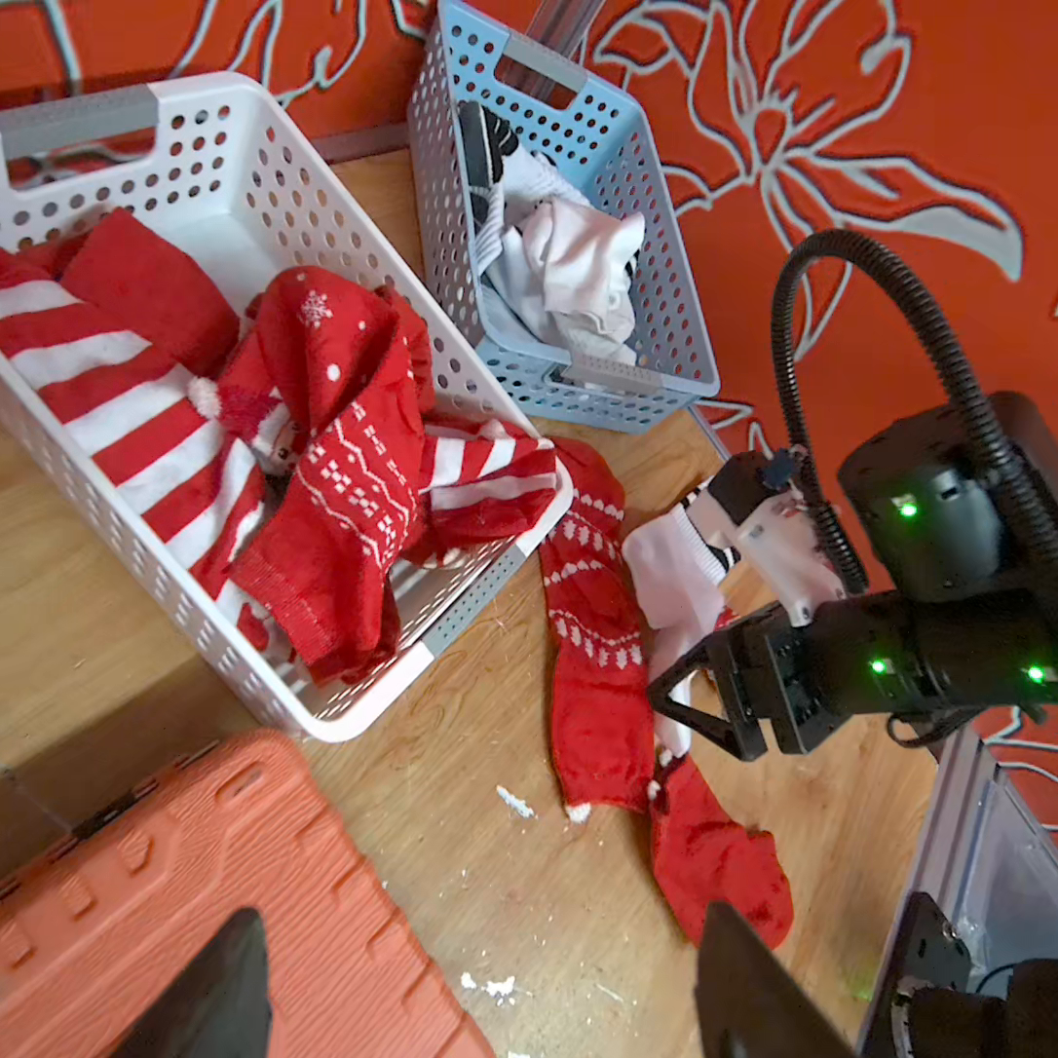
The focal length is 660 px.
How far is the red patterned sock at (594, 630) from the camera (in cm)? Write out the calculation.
Actual span ~ 25.0 cm
Edge pixels: (584, 444), (605, 803)
Apparent span = sqrt((605 - 584)**2 + (803 - 444)**2) = 360 px
Depth = focal length * actual span / apparent span = 660 * 25.0 / 360 = 45.8 cm
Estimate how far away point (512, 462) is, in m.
0.37
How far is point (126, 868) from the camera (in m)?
0.24
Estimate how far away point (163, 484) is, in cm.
30.3
